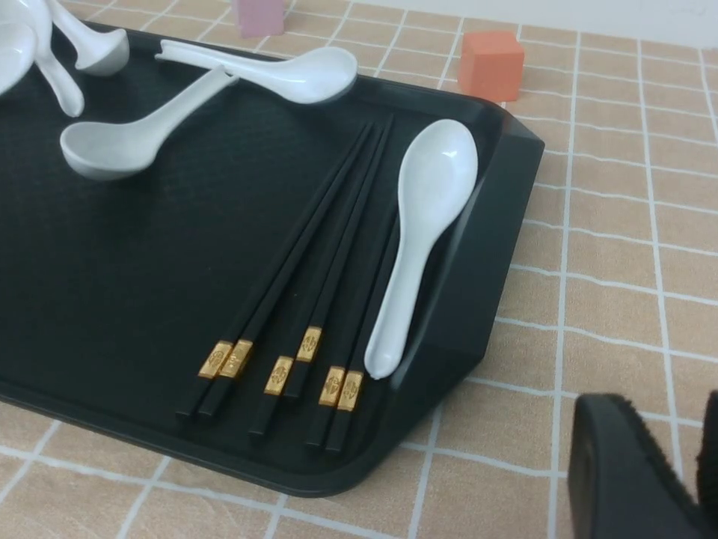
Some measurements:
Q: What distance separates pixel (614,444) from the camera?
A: 3.9 in.
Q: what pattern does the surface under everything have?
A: a grid of pale lines
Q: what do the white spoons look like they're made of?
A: they look like smooth ceramic or plastic.
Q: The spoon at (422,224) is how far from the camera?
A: 14.0 in.
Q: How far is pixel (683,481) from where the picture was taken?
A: 4.6 in.
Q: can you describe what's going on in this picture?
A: a black tray holding white spoons and black chopsticks sits on a beige tiled surface. an orange block and a pinkish purple one are just behind it. part of a dark gripper shows in the bottom right corner.
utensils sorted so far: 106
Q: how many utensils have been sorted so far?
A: 106 utensils
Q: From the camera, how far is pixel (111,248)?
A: 13.7 in.
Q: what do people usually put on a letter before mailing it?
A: a postage stamp
